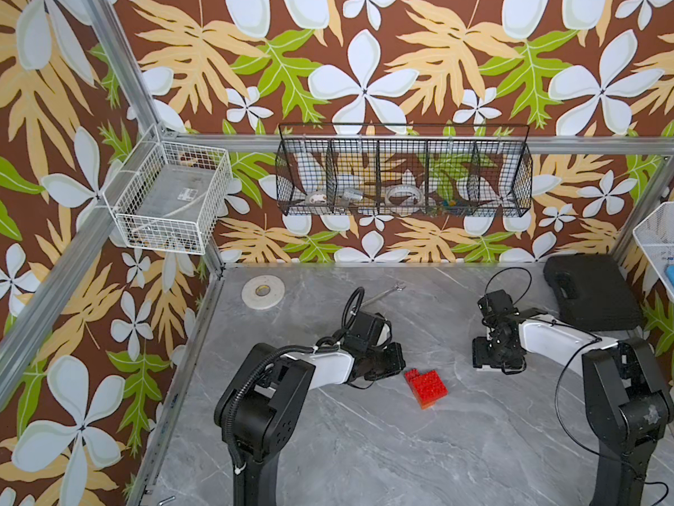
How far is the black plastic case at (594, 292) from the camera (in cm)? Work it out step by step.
Opposite edges: (554, 292), (634, 292)
Physical size ≈ 21.5 cm
Size in the image = 634 - 554 = 80 px
Focal length ≈ 410 px
Depth = focal length · physical size / size in the image = 410 · 21.5 / 80 = 110.2 cm
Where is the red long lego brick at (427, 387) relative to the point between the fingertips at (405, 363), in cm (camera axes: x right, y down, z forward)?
4.9, 4.6, -6.0
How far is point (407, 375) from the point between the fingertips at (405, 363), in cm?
3.2
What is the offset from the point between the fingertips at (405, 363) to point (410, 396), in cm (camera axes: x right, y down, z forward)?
1.1, 7.0, -4.5
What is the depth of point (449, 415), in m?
0.94
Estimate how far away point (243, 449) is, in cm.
54.9
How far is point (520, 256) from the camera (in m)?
1.25
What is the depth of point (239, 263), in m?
1.26
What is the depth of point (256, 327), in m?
1.09
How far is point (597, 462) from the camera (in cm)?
63.4
